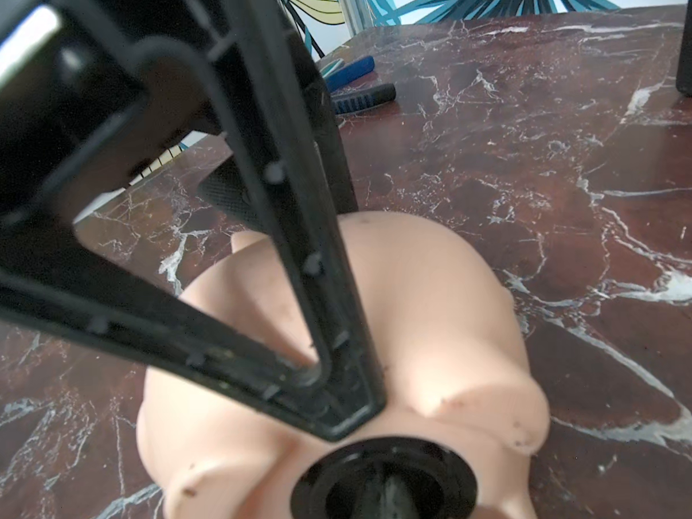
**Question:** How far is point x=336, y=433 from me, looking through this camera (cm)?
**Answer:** It's 7.5 cm away.

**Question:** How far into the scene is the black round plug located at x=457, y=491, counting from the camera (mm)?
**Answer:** The camera is 88 mm from the black round plug located at x=457, y=491.

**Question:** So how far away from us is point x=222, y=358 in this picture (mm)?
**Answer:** Maybe 71 mm.

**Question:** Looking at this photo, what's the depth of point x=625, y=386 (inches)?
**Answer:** I'd say 5.5 in.

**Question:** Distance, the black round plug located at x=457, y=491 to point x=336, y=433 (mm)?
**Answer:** About 37 mm apart.

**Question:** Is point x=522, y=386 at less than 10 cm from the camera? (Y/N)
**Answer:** Y

